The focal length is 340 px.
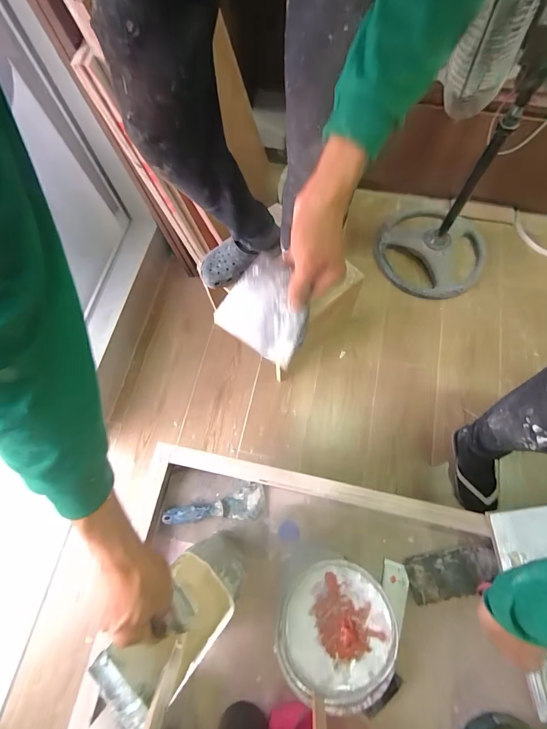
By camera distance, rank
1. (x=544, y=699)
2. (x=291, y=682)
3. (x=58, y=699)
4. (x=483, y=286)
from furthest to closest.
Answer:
(x=483, y=286) → (x=58, y=699) → (x=544, y=699) → (x=291, y=682)

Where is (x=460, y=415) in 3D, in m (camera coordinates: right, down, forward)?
(0.596, 0.163, 1.077)

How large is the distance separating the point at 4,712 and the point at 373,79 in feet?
4.819

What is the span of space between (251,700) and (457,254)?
1389 millimetres

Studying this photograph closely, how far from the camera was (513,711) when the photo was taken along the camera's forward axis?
0.576m

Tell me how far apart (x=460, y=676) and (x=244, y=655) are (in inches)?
15.37

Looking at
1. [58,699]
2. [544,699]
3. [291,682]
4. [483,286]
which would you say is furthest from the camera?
[483,286]

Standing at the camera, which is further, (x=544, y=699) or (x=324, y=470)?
(x=324, y=470)

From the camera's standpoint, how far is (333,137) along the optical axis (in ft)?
1.073

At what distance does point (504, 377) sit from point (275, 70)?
141.6 cm

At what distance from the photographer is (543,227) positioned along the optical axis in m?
1.306

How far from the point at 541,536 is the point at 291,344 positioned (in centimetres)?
60.1

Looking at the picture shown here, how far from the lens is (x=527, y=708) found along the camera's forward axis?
573 millimetres

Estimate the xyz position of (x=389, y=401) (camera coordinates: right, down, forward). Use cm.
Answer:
(38.1, 12.2, 110.8)

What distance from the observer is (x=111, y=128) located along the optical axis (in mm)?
720

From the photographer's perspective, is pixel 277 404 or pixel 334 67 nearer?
pixel 334 67

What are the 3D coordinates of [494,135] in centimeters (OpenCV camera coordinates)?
(57.4, -59.6, 87.8)

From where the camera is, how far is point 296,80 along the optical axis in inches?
15.69

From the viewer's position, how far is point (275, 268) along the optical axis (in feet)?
1.280

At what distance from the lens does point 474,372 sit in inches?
44.36

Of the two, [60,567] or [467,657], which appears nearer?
[467,657]

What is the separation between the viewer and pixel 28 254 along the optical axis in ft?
0.683

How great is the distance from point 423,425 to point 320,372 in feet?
1.205
